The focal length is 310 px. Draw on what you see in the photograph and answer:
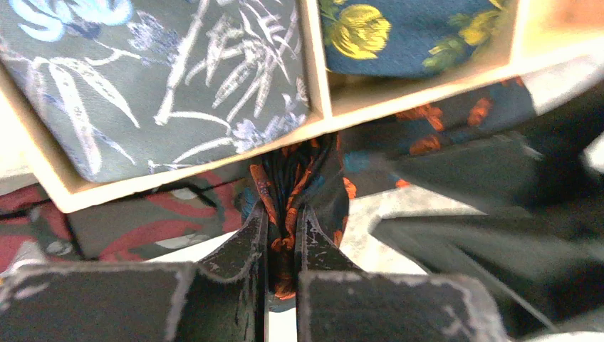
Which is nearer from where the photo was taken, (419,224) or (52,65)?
(52,65)

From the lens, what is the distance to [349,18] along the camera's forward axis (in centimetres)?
12.1

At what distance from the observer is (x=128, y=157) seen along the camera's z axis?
0.348ft

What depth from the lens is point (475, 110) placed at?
21.3 centimetres

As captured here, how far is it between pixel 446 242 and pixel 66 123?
0.498 feet

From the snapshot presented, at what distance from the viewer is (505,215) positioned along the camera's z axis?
0.120m

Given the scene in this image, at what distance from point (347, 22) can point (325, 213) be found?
84mm

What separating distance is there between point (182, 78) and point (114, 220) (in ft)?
0.339

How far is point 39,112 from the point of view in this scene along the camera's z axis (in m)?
0.101

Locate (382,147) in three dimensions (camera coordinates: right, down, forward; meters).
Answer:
(0.052, -0.017, 0.198)

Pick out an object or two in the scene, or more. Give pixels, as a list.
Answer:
- maroon tie (142,221)

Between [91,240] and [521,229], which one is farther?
[91,240]

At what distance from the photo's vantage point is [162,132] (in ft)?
0.343

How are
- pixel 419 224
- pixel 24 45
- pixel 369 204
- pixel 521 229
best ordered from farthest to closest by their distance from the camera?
pixel 369 204
pixel 419 224
pixel 521 229
pixel 24 45

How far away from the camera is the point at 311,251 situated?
0.086m

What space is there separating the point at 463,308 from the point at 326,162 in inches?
4.61

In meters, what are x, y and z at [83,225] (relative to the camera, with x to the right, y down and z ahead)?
(-0.111, 0.027, 0.155)

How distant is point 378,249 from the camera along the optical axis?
0.262 metres
